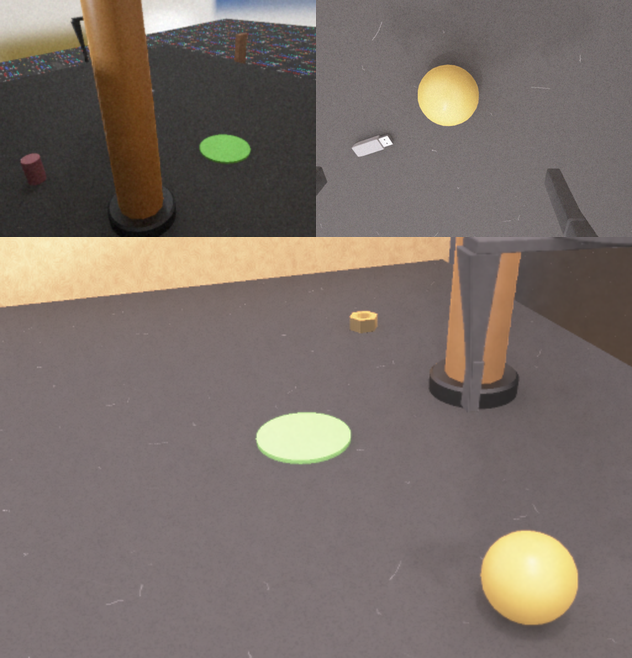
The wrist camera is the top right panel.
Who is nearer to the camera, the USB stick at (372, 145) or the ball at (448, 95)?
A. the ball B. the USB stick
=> A
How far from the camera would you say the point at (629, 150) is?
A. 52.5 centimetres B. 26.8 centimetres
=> B
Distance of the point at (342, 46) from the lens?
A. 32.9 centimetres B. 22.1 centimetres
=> B
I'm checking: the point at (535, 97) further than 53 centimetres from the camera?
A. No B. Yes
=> A
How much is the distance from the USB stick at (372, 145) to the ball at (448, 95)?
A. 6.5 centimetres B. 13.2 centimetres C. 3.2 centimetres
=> B
